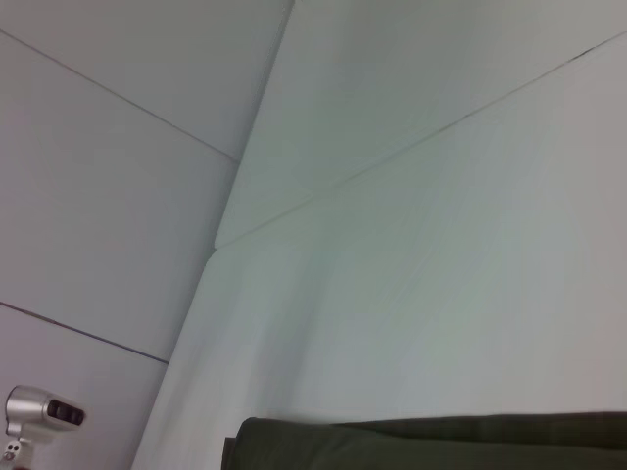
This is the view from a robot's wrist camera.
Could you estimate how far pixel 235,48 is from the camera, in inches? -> Approximately 47 in.
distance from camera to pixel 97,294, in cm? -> Approximately 96 cm.
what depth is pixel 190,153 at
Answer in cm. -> Approximately 110 cm.
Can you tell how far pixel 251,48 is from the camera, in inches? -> Approximately 48 in.
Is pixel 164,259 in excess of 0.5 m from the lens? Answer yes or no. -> Yes.
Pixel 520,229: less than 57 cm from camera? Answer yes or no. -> Yes.
